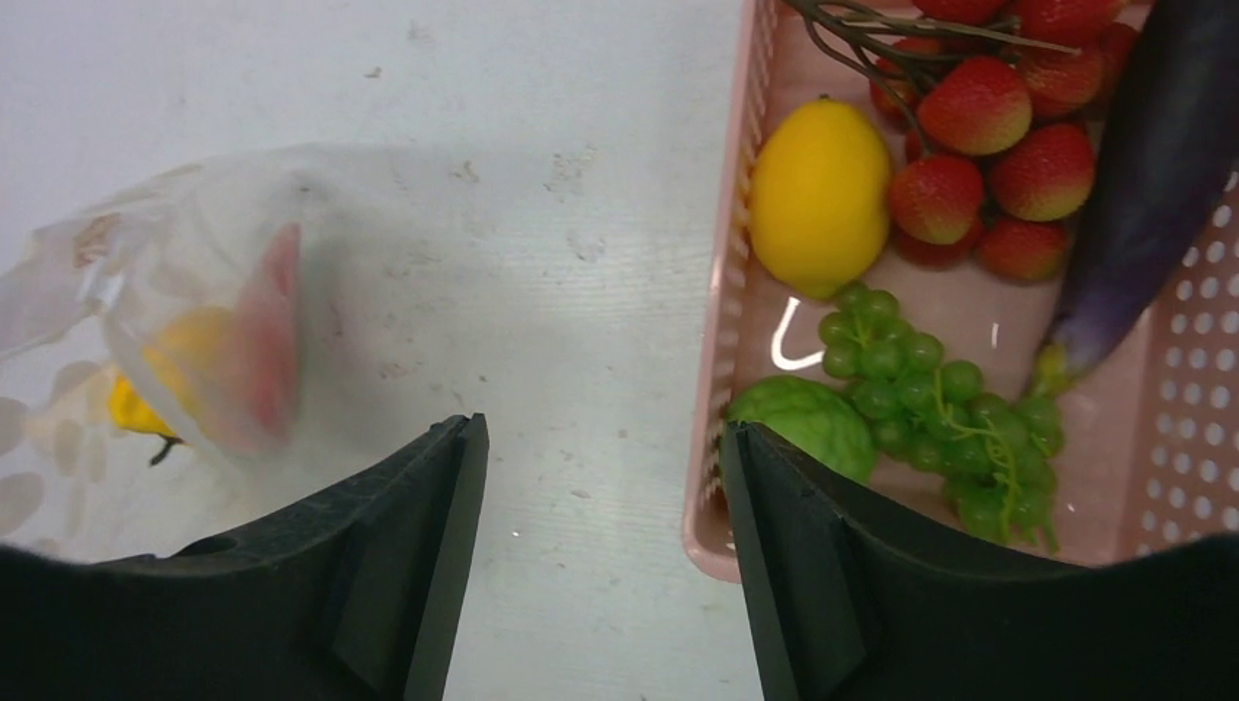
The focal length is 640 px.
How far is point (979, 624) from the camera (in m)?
0.05
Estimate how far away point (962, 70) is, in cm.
25.3
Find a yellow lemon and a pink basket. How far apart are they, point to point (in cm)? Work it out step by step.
Yellow lemon: at (818, 219), depth ≈ 28.1 cm
Pink basket: at (1146, 463), depth ≈ 29.0 cm
Difference across the image ≈ 19.1 cm
Depth difference = 29.0 − 28.1 = 0.9 cm
Straight-line distance = √(difference across the image² + depth difference²) = √(19.1² + 0.9²) = 19.1 cm
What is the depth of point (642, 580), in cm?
36.8
